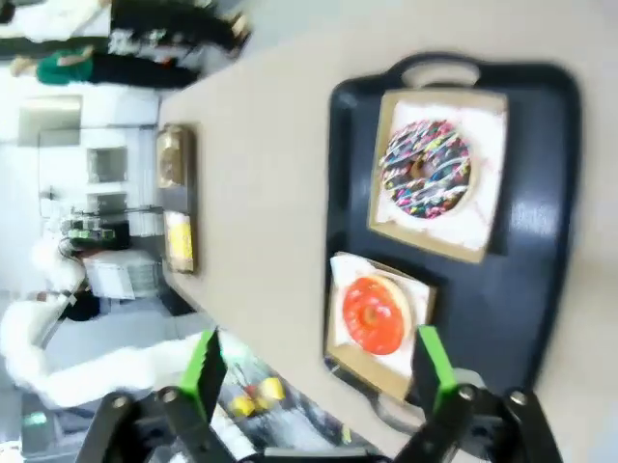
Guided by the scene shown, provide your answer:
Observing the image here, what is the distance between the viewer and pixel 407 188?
32.3cm

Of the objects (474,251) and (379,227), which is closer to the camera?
(474,251)

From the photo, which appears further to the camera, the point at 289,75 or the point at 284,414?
the point at 284,414

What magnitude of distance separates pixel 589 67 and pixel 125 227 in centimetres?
256.1

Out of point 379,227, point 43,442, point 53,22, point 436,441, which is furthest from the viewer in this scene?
point 43,442

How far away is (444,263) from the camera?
1.107ft

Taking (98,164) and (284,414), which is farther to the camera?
(98,164)

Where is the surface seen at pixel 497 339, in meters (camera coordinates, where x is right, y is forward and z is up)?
(0.183, 0.298, -0.097)

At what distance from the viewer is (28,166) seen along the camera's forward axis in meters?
2.953

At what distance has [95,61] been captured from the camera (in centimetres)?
199.0

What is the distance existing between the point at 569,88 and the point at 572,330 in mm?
206

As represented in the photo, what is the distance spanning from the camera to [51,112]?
301.2cm

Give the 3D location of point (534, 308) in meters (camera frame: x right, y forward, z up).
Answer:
(0.202, 0.267, -0.062)

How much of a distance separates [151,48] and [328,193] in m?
2.936

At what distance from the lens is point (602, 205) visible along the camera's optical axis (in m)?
0.214

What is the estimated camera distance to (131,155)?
12.257ft

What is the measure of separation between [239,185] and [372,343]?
1.321ft

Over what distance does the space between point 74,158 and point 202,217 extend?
3575 millimetres

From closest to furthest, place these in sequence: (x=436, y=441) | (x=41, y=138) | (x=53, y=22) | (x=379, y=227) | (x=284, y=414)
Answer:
1. (x=436, y=441)
2. (x=379, y=227)
3. (x=284, y=414)
4. (x=53, y=22)
5. (x=41, y=138)

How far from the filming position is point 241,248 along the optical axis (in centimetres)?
68.1

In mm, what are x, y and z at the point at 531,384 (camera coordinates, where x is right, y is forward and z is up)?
(206, 260, -134)

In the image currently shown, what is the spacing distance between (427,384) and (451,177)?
0.730ft

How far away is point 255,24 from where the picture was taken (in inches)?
77.28
